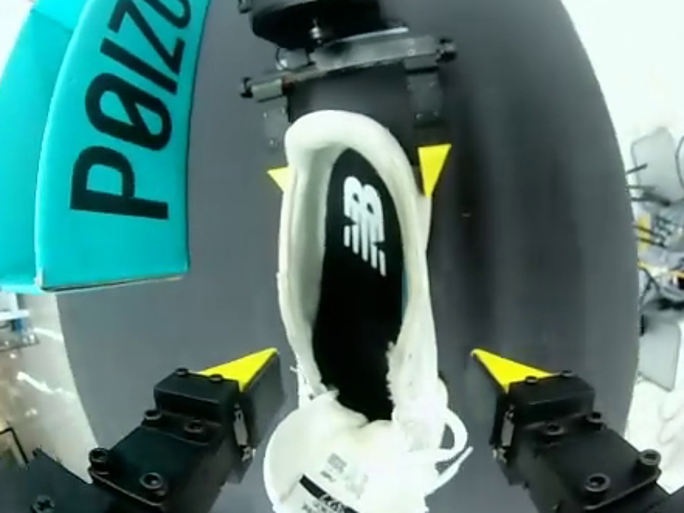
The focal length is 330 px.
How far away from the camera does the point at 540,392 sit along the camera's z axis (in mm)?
69

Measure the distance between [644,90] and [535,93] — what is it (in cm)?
126.7

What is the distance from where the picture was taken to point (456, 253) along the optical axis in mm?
232

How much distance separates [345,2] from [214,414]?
0.540 ft

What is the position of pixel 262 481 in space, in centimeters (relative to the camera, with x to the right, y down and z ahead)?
(-8.9, 23.7, 28.0)

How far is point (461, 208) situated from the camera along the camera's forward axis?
230 mm

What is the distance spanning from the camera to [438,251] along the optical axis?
235mm

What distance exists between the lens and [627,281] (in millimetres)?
199

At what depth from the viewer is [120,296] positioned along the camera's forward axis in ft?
1.022

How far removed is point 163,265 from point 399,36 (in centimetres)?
25.1

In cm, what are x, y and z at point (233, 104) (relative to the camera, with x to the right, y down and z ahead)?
(-10.5, -13.9, 27.2)

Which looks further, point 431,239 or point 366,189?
point 431,239

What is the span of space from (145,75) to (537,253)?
355mm

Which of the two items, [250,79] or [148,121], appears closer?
[250,79]

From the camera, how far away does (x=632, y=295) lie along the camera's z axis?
0.198 m

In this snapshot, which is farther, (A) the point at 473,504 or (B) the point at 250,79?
(A) the point at 473,504

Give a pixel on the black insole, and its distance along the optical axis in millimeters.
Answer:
[359,282], 209 millimeters

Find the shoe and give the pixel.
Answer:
[331,509]

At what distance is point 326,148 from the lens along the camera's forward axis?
164 millimetres
